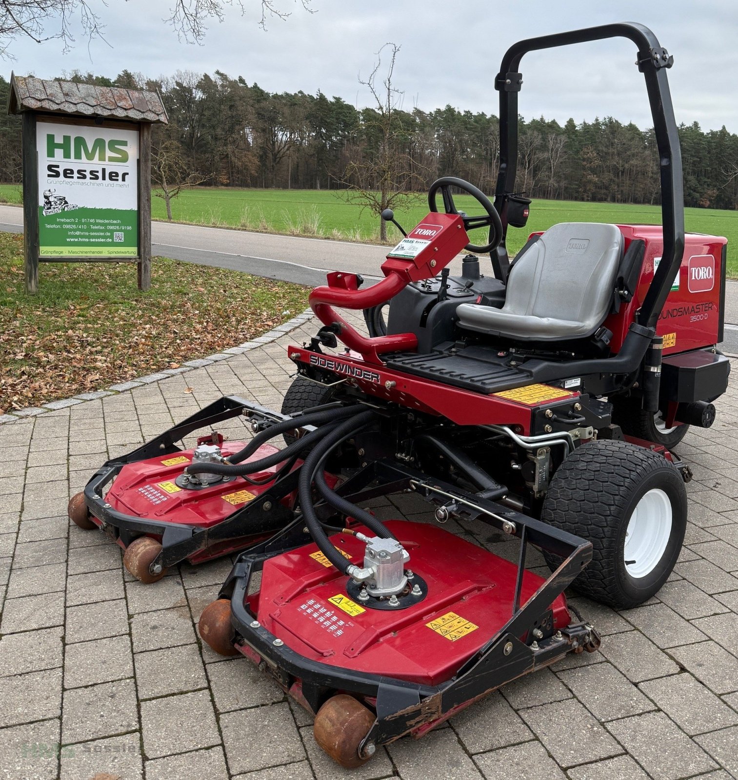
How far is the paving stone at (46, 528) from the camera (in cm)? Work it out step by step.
Edge pixels: (18, 532), (69, 526)
Actual size ≈ 23.8 cm
Apparent size = √((69 − 18)² + (532 − 526)²) = 51 px
Focal length ≈ 770 px
Depth = focal length × actual size / apparent size = 770 × 23.8 / 51 = 359.3 cm
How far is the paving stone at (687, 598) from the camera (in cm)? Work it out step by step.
Edge pixels: (672, 574), (727, 611)
Actual size ≈ 27.2 cm
Apparent size = √((727 − 672)² + (611 − 574)²) = 66 px
Depth = focal length × actual size / apparent size = 770 × 27.2 / 66 = 317.3 cm
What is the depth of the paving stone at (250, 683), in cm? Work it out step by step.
Edge pixels: (215, 702), (281, 689)
Actual size ≈ 22.3 cm
Apparent size = √((281 − 215)² + (702 − 689)²) = 67 px
Depth = focal length × actual size / apparent size = 770 × 22.3 / 67 = 256.3 cm
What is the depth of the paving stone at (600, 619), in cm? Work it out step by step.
Edge pixels: (567, 599), (633, 629)
Actual size ≈ 28.0 cm
Apparent size = √((633 − 567)² + (629 − 599)²) = 72 px
Depth = focal length × actual size / apparent size = 770 × 28.0 / 72 = 299.4 cm
